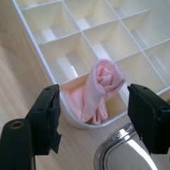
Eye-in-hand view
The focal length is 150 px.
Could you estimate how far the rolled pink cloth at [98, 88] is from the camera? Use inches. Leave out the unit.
6.0
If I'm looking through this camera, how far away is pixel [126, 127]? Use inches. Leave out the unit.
8.5
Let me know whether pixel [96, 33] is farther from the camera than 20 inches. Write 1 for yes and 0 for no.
0
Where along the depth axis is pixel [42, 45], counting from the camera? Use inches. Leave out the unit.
7.3
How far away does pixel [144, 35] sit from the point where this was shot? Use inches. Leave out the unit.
10.6
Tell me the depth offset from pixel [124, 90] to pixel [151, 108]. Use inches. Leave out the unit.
-6.3
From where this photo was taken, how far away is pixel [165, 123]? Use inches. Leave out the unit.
2.7
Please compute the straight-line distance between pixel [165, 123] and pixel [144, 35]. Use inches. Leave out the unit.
9.2
